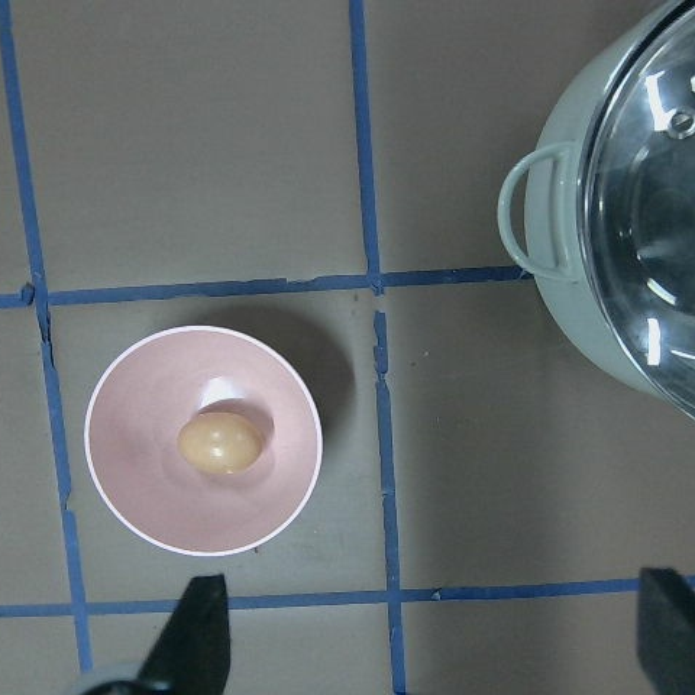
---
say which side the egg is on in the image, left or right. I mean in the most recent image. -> Left
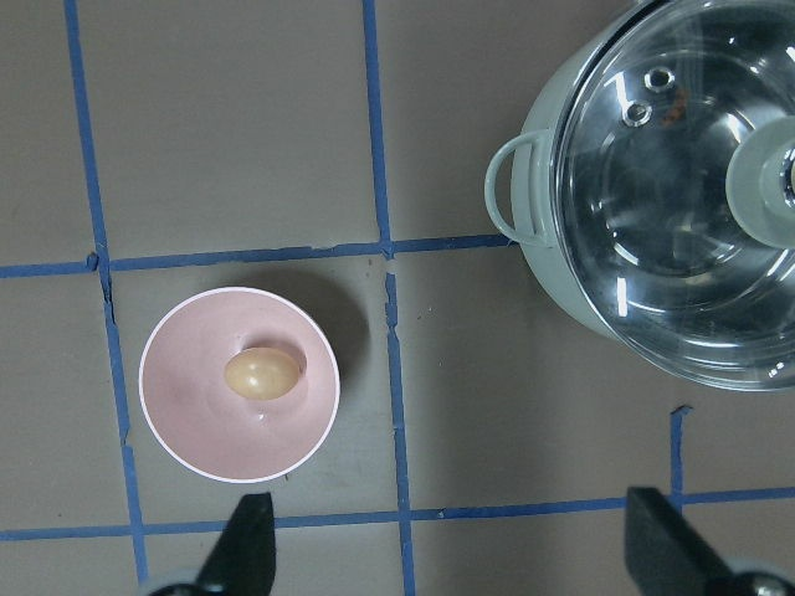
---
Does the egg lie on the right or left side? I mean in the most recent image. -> Left
